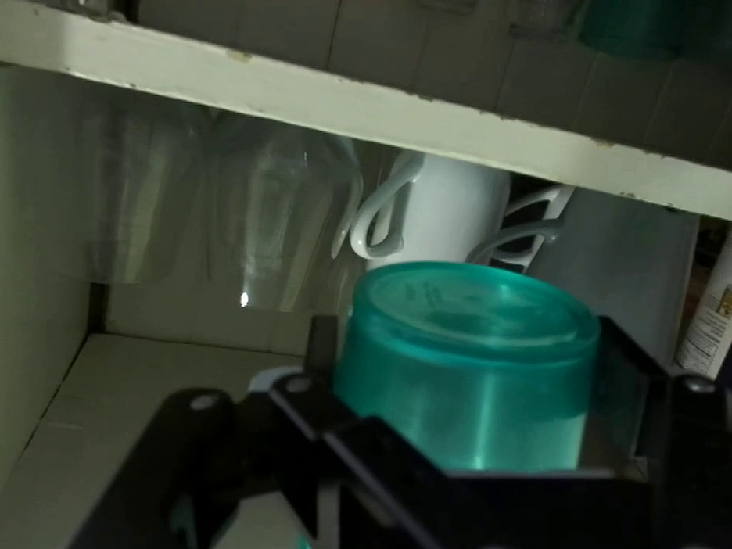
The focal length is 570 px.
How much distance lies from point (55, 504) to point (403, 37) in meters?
0.45

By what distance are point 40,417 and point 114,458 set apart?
2.74 inches

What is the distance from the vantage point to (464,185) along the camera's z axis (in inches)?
13.75

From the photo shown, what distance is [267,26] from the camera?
19.32 inches

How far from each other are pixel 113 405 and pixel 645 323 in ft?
1.28

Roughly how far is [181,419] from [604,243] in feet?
0.85

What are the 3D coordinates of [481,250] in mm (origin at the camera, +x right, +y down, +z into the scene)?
(70, -14, 350)

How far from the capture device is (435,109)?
0.23 m

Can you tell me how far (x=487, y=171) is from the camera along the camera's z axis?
35.1 cm

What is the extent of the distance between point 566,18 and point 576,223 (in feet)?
0.85

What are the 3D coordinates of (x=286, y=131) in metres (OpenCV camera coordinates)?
(-0.044, -0.078, 0.313)

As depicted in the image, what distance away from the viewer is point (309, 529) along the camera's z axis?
0.11m

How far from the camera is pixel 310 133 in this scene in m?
0.32

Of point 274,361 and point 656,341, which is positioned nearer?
point 656,341

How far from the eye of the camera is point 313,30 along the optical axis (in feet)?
1.64

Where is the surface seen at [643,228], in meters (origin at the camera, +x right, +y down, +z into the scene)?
(0.142, -0.023, 0.299)

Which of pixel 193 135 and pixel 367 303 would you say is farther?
pixel 193 135

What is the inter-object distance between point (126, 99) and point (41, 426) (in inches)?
10.34

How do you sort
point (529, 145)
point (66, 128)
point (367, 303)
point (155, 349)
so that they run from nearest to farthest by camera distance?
point (367, 303)
point (529, 145)
point (66, 128)
point (155, 349)

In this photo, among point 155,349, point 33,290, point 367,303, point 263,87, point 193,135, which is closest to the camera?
point 367,303

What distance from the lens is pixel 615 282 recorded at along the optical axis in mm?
305

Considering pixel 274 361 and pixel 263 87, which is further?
pixel 274 361

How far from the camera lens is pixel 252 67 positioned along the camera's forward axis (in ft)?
0.69
